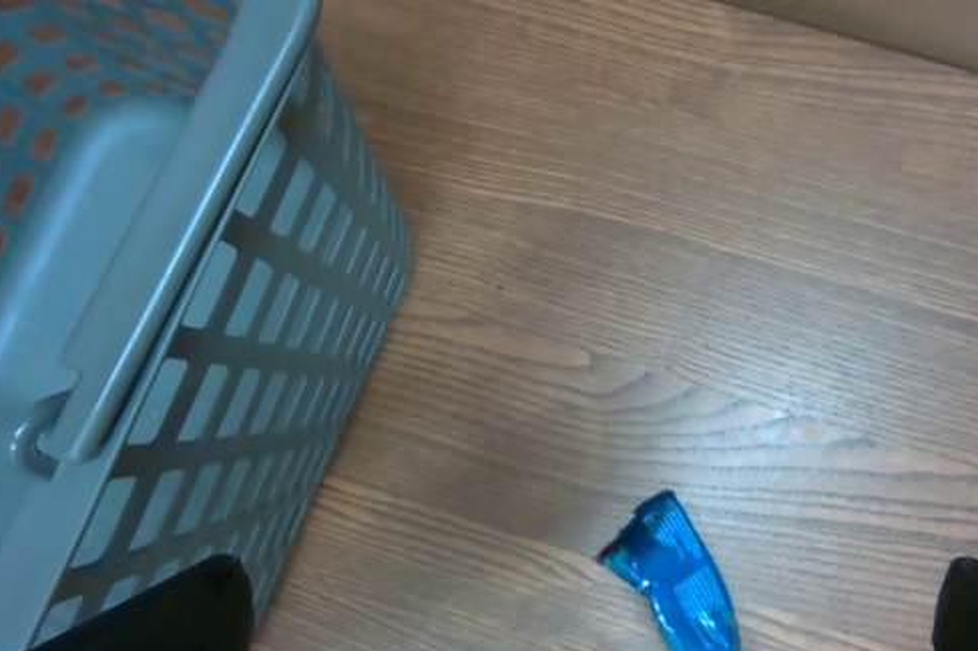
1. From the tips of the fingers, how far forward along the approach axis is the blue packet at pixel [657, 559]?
Roughly 22.2 centimeters ahead of the tips.
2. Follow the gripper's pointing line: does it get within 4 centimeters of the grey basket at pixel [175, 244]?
Nope.
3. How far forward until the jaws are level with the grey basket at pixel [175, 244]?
Roughly 6.9 centimeters ahead of the tips.
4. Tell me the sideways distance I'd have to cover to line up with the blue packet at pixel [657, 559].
That's 4.4 centimeters to the right.
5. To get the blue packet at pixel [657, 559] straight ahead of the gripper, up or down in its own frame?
It's down.
